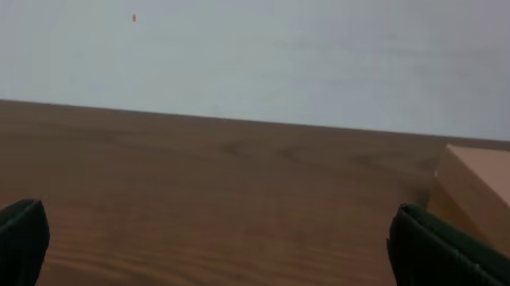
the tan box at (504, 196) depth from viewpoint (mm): 298
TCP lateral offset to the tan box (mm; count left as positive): -235
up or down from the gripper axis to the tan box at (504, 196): down
